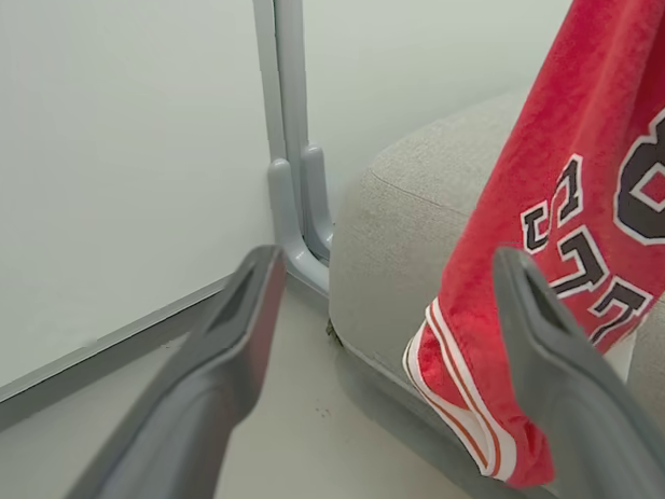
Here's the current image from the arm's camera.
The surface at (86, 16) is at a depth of 61.2cm.
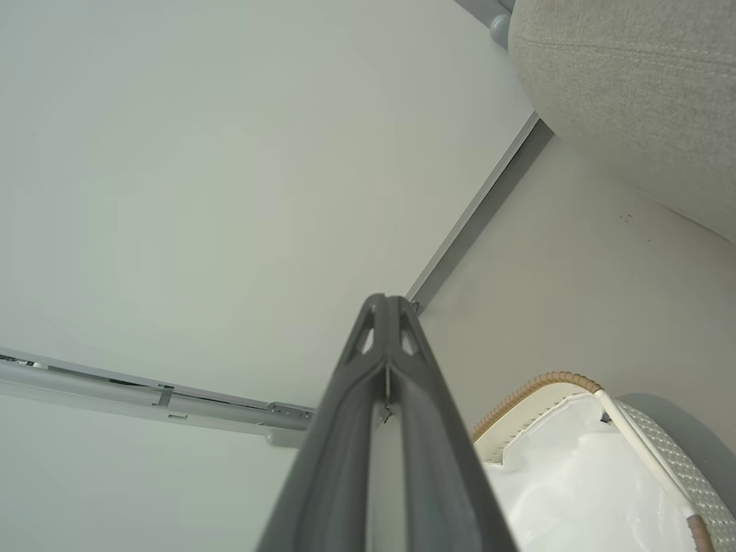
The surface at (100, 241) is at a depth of 73.6cm.
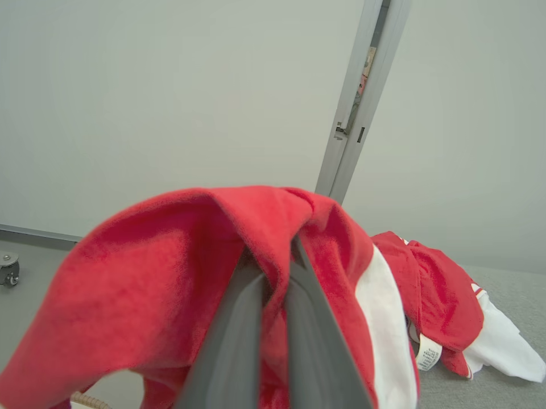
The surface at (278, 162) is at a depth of 69.7cm.
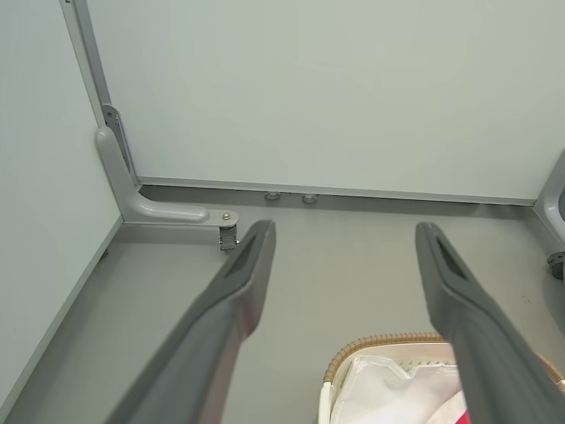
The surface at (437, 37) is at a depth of 64.9cm.
